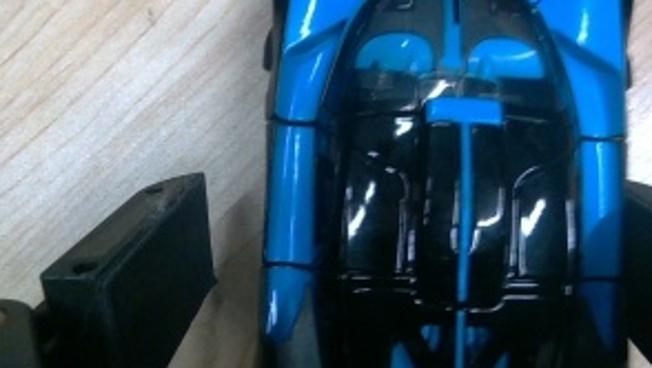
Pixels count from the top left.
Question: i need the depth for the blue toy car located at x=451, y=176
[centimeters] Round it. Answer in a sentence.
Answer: The camera is separated from the blue toy car located at x=451, y=176 by 7 centimetres.

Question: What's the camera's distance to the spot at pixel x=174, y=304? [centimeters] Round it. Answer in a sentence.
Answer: Seen from the camera, the spot at pixel x=174, y=304 lies at a depth of 8 centimetres.

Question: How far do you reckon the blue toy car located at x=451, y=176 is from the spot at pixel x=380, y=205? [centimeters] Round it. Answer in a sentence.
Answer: The segment joining the blue toy car located at x=451, y=176 and the spot at pixel x=380, y=205 has a length of 1 centimetre.

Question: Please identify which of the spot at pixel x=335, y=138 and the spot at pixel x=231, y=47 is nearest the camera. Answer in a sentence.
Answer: In this photo, of the spot at pixel x=335, y=138 and the spot at pixel x=231, y=47, the one closer to the camera is the spot at pixel x=335, y=138.

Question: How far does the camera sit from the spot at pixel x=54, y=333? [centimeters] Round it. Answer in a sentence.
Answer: The z-distance from the camera to the spot at pixel x=54, y=333 is 7 centimetres.

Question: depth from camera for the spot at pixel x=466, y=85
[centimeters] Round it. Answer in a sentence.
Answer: The z-distance from the camera to the spot at pixel x=466, y=85 is 7 centimetres.

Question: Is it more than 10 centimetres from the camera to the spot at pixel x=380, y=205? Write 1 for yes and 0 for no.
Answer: 0

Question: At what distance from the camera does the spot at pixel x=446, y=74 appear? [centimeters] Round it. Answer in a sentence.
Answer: From the look of it, the spot at pixel x=446, y=74 is 7 centimetres from the camera.

